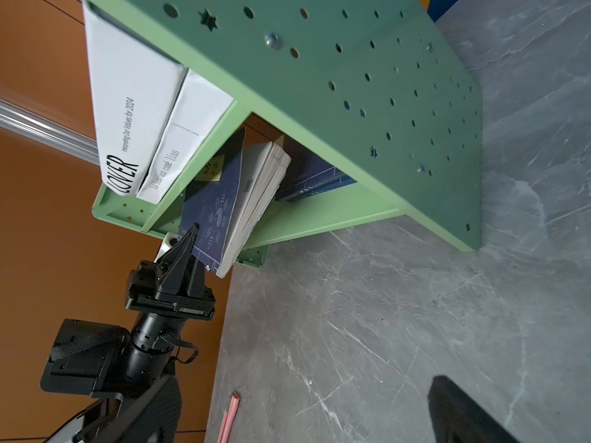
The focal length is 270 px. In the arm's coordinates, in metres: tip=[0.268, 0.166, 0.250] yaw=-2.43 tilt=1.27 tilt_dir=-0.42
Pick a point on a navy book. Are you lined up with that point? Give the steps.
Navy book: at (211, 197)
Spot straight below the gripper: (540, 407)
Offset right in the picture ≈ -0.176 m
Offset up in the picture ≈ 0.202 m
Picture right, in the arm's axes = (cos(yaw), sin(yaw)) = (cos(-2.43), sin(-2.43)) = (-0.757, -0.653)
Picture up, in the arm's axes = (-sin(yaw), cos(yaw)) = (0.653, -0.757)
Move = offset right * picture right + offset up * picture up = -0.176 * (-0.757, -0.653) + 0.202 * (0.653, -0.757) = (0.265, -0.038) m
New position = tip + move = (0.268, 0.166) + (0.265, -0.038) = (0.533, 0.128) m
Distance to move = sqrt(0.265^2 + (-0.038)^2) = 0.268 m
Lined up (within 0.02 m)? 0.268 >= 0.02, so no
